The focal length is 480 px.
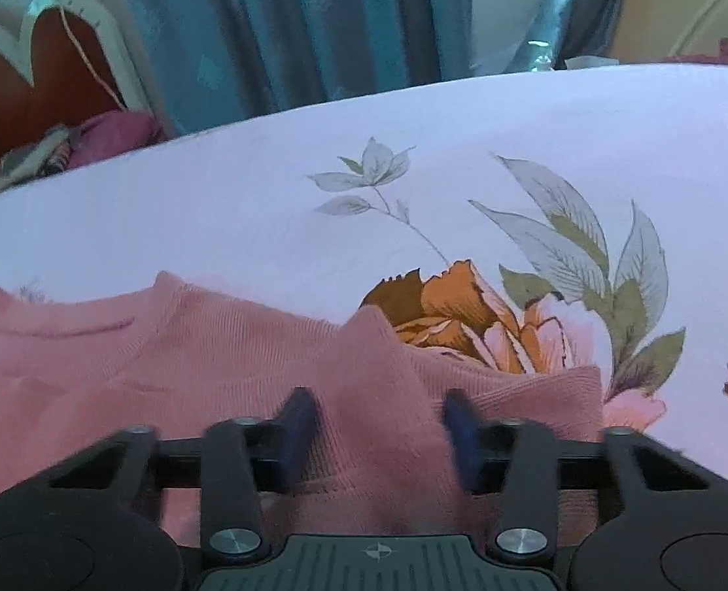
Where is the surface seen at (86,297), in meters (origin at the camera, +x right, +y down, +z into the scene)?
(-0.161, 0.002, 0.250)

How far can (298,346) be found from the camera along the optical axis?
192 millimetres

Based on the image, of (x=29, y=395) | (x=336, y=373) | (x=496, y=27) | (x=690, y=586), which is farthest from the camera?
(x=496, y=27)

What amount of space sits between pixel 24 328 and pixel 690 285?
34.8 cm

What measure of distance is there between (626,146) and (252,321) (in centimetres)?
21.7

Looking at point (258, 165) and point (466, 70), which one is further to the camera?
point (466, 70)

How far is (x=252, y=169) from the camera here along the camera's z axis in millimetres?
296

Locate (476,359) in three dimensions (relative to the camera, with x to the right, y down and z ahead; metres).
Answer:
(0.041, 0.023, 0.173)

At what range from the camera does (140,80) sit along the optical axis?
1.206 metres

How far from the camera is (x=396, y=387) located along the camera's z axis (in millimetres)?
140

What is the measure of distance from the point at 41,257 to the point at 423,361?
0.299 metres

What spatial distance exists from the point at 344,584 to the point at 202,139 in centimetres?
36.0

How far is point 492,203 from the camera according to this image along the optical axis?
0.223 meters

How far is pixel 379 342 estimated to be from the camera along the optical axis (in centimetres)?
15.3

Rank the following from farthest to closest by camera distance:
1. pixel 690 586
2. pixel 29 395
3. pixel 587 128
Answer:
pixel 587 128, pixel 29 395, pixel 690 586

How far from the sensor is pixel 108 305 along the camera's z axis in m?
0.237

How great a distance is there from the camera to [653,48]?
90.8 centimetres

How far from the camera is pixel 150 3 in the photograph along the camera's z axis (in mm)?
975

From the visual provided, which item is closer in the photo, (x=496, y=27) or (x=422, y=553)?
(x=422, y=553)

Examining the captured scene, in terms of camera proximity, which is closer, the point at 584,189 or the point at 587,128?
the point at 584,189

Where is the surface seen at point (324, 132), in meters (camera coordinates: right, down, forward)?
(-0.026, -0.106, 0.304)

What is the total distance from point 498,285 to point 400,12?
3.148 feet

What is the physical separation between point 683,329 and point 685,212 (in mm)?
72
